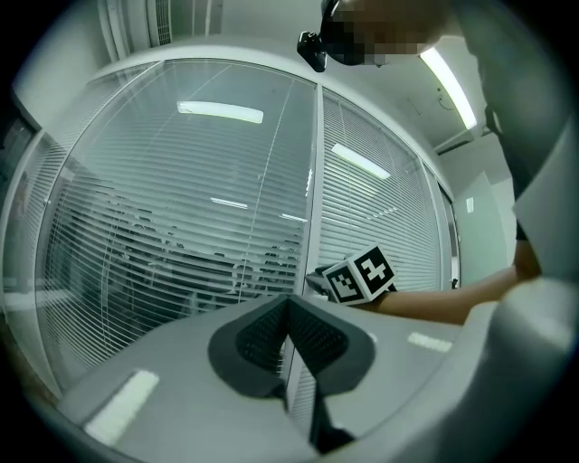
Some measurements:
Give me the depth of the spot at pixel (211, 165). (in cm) Roughly 34.8 cm.
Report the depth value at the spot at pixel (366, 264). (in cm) Roughly 16.8 cm.
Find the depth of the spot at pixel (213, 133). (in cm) Roughly 36.6 cm.
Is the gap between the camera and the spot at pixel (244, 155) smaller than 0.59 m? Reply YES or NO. YES.
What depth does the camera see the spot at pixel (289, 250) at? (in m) Roughly 0.378 m.
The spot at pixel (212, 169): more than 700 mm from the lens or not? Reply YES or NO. NO.
